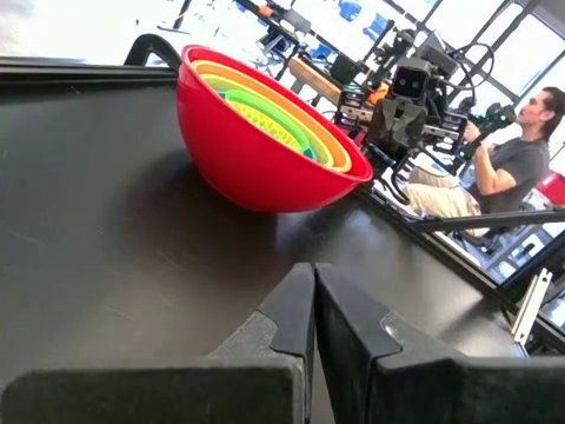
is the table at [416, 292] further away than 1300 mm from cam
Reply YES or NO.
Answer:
NO
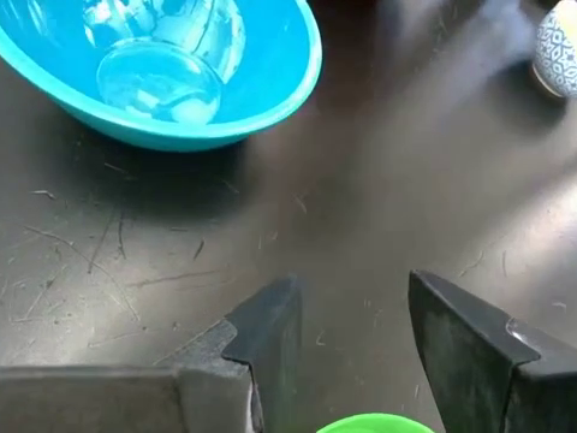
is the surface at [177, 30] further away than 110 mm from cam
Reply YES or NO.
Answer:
YES
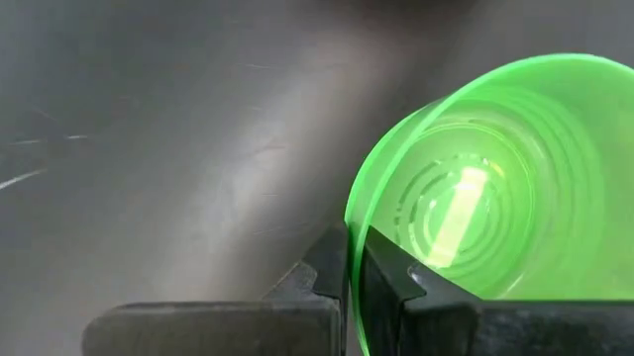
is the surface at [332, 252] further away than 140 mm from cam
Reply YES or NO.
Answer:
NO
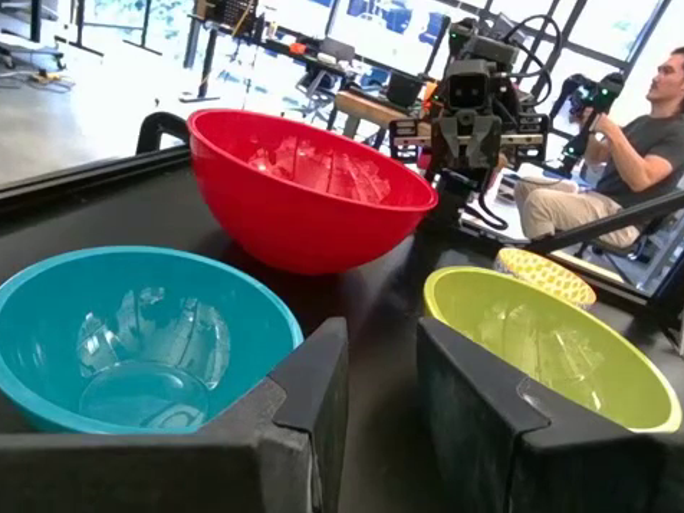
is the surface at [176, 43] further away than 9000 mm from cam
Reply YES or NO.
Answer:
NO
